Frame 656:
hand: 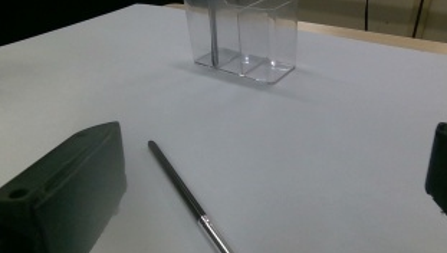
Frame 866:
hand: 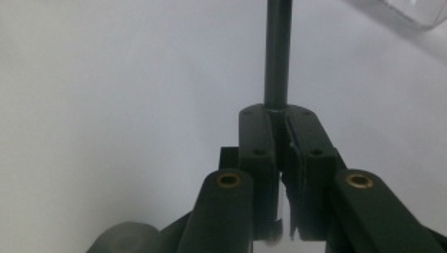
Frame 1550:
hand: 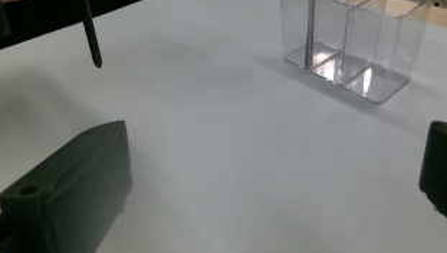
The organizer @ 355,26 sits 9.8 in from the camera.
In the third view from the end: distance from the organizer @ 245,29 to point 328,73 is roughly 4.4 in
